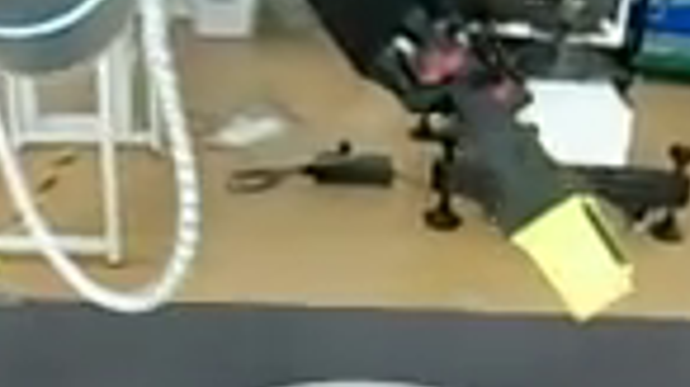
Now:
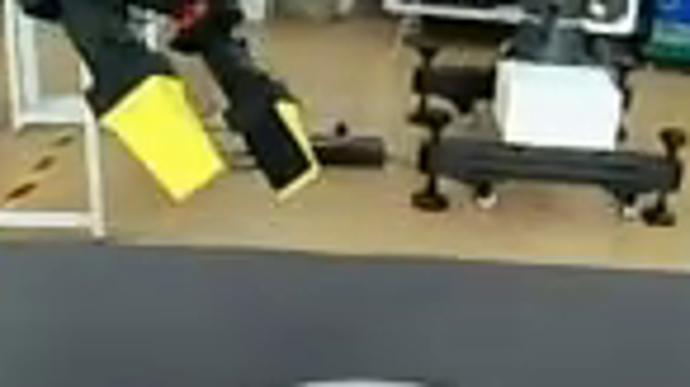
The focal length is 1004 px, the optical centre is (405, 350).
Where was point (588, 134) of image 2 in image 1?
[600, 151]
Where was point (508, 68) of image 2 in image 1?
[517, 85]
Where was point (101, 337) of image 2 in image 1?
out of view
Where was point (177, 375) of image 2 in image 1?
out of view
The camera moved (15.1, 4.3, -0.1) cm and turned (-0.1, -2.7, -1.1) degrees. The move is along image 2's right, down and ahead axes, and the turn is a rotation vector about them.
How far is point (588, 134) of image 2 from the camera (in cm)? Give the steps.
In image 1: (600, 151)
Lens distortion: too large to triangulate
Depth ≈ 240.4 cm
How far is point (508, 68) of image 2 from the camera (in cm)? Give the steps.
In image 1: (517, 85)
Lens distortion: too large to triangulate
Depth ≈ 241.9 cm
